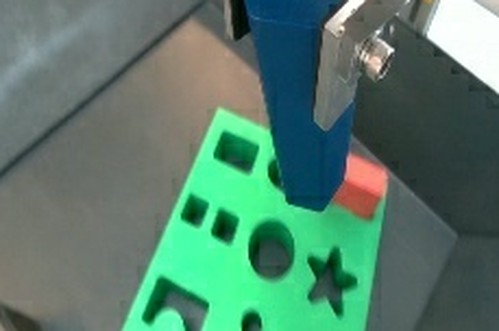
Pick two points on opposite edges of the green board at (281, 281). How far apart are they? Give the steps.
Physical span: about 22.7 cm
Edges: (166, 231), (364, 317)
Apparent span = sqrt((364 - 166)^2 + (317 - 231)^2) = 216 px
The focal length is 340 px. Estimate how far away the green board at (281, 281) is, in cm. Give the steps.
Depth = focal length * physical span / apparent span = 340 * 22.7 / 216 = 35.7 cm
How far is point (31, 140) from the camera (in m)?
0.48
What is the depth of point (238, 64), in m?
0.56
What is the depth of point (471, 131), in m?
0.37
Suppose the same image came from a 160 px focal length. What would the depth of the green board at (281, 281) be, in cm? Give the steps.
Depth = focal length * physical span / apparent span = 160 * 22.7 / 216 = 16.8 cm
